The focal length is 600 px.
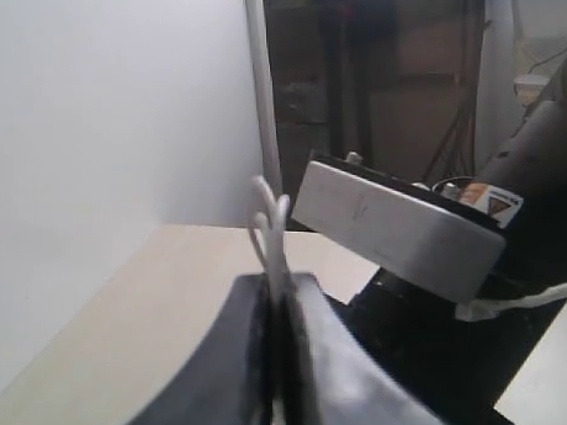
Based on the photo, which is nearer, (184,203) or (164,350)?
(164,350)

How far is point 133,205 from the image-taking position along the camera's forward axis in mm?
972

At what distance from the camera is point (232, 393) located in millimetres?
78

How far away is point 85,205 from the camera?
2.786 ft

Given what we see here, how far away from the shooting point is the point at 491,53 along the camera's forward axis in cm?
216.3

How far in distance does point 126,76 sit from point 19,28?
23.2cm

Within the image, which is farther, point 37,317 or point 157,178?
point 157,178

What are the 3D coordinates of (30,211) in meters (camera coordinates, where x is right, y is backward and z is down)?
(-0.310, -0.743, -0.002)

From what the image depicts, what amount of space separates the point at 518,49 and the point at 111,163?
1.648 metres

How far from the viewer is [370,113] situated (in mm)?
2568

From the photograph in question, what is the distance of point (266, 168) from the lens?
5.126 ft

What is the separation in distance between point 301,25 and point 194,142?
61.46 inches

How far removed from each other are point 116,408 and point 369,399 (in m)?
0.680

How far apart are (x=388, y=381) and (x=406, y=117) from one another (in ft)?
8.272

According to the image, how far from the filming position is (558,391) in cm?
66.0

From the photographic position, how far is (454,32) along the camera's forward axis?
2.247 meters

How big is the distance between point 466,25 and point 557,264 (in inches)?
84.19

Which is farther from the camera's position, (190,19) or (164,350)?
(190,19)

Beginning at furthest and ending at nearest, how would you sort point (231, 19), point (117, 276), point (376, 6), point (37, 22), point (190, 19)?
point (376, 6) > point (231, 19) > point (190, 19) > point (117, 276) > point (37, 22)

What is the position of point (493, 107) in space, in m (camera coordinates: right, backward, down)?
(0.776, -2.246, -0.388)

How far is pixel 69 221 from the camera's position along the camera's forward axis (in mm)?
817

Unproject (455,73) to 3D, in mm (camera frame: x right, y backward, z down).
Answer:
(660, -2314, -535)

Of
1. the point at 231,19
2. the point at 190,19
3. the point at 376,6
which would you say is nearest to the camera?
the point at 190,19
